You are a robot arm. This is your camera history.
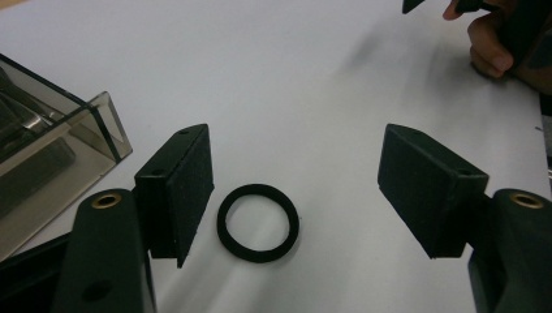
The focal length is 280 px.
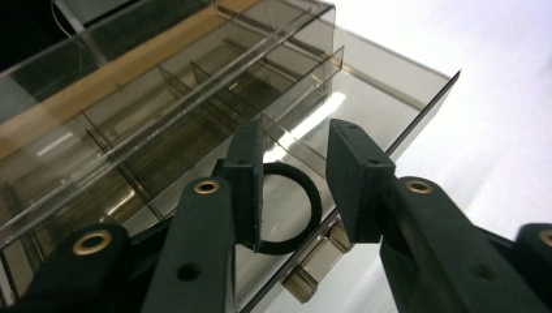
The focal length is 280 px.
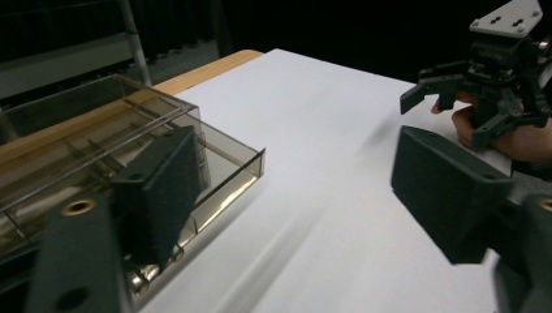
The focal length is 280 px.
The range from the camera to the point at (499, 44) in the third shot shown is 0.306 m.
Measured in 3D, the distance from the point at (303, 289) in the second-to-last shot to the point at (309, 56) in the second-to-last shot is 0.152 m.
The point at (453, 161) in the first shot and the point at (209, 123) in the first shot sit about 0.172 m from each other.
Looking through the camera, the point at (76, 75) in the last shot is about 1.632 m away.
